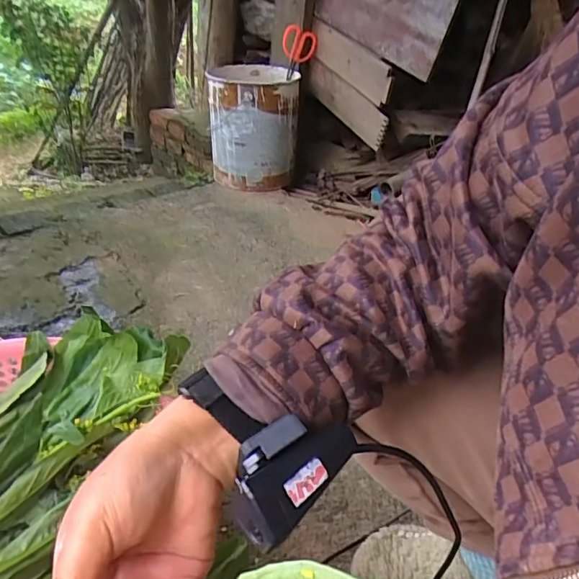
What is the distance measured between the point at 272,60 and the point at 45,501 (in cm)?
155.6

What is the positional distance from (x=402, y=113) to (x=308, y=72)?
0.34 metres

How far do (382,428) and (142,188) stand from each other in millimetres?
1368

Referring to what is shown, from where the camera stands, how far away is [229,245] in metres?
1.27

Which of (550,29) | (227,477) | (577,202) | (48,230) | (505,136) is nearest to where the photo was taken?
(577,202)

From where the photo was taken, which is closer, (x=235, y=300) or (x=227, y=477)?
(x=227, y=477)

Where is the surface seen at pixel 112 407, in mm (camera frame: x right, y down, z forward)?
(-156, 104, 442)

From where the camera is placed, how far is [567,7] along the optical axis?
151.1cm

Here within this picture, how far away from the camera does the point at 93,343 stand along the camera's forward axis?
468mm

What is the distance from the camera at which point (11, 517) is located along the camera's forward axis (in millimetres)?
399

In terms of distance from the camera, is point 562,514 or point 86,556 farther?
point 86,556

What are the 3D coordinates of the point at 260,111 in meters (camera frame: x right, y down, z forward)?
(-0.084, -0.513, 1.437)

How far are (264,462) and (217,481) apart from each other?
3.7cm

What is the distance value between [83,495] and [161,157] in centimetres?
197.3

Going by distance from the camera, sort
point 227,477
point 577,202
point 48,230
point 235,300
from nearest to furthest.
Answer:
point 577,202 → point 227,477 → point 235,300 → point 48,230

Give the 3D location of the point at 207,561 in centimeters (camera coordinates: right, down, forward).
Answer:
(-4.3, 14.2, 26.1)

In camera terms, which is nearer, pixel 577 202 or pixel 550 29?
pixel 577 202

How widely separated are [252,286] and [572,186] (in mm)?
968

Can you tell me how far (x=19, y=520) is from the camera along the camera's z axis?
1.321ft

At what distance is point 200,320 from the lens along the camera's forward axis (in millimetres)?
1005

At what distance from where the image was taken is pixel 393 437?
37.7 centimetres

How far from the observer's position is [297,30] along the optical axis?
1.51m

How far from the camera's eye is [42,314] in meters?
0.98
